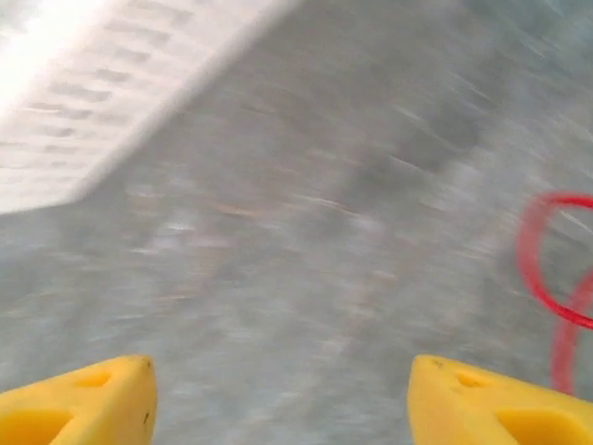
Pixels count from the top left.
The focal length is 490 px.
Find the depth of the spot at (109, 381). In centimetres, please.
approx. 7.9 cm

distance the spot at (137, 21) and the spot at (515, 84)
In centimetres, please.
approx. 13.1 cm

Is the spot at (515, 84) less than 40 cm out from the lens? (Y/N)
Y

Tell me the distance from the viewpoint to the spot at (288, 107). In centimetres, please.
approx. 20.9 cm

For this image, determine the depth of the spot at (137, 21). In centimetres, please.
approx. 14.3 cm

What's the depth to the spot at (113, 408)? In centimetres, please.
approx. 7.4 cm

